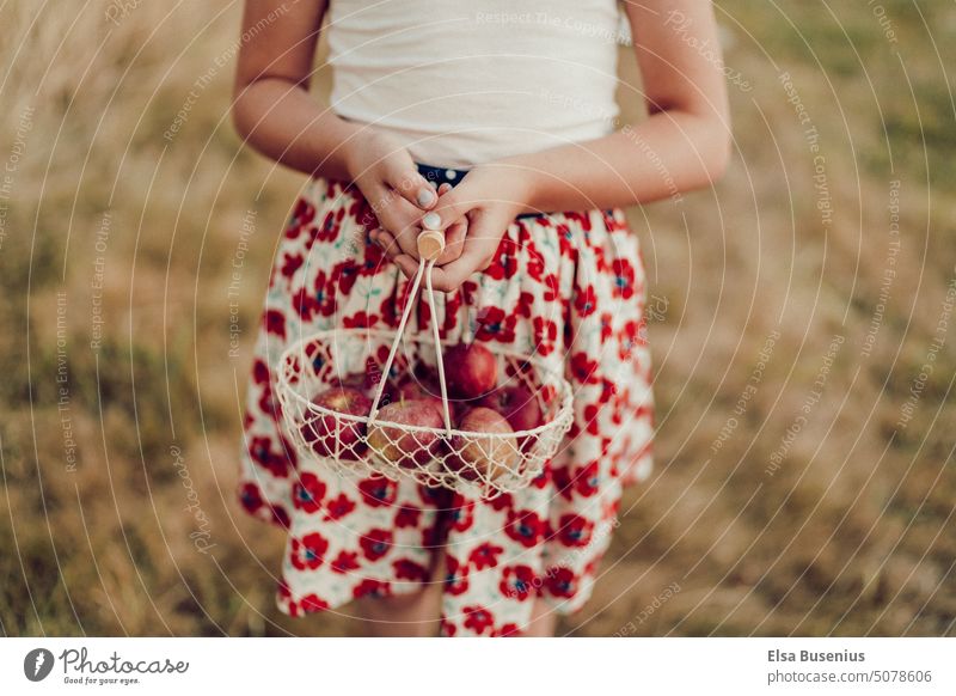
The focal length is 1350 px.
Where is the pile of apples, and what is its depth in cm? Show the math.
Pixel: (428, 411)
Edges: (301, 428), (540, 411)
Apparent size = sqrt((540 - 301)**2 + (428 - 411)**2) = 240 px
Real size ~ 20.5 cm
Distance = focal length * real size / apparent size = 1350 * 20.5 / 240 = 115.3 cm
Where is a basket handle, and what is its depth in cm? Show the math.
Pixel: (426, 268)
Edges: (430, 230), (449, 435)
Apparent size = sqrt((449 - 430)**2 + (435 - 230)**2) = 206 px
Real size ~ 16.7 cm
Distance = focal length * real size / apparent size = 1350 * 16.7 / 206 = 109.4 cm
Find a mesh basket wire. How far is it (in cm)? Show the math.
Pixel: (403, 441)
Edges: (276, 377), (561, 439)
Apparent size = sqrt((561 - 276)**2 + (439 - 377)**2) = 292 px
Real size ~ 25.1 cm
Distance = focal length * real size / apparent size = 1350 * 25.1 / 292 = 116.0 cm
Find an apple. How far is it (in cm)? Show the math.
Pixel: (403, 438)
Edges: (369, 446), (441, 416)
Apparent size = sqrt((441 - 369)**2 + (446 - 416)**2) = 78 px
Real size ~ 6.5 cm
Distance = focal length * real size / apparent size = 1350 * 6.5 / 78 = 112.5 cm
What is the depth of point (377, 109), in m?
1.25
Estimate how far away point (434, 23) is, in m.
1.21
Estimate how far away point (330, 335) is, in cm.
125.3
